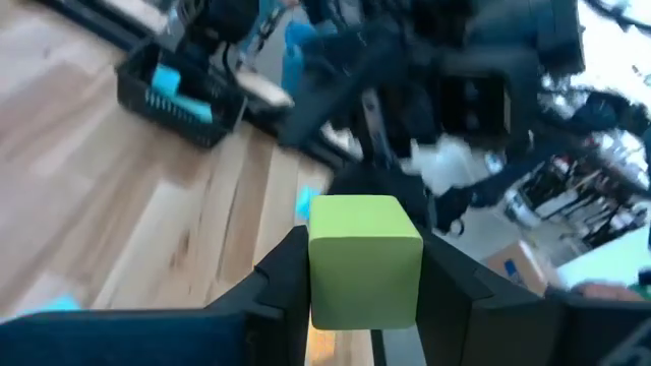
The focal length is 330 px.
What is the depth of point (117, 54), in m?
0.467
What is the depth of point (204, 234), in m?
0.375
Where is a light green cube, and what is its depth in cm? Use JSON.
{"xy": [364, 237], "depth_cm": 8.6}
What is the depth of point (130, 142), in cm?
38.8
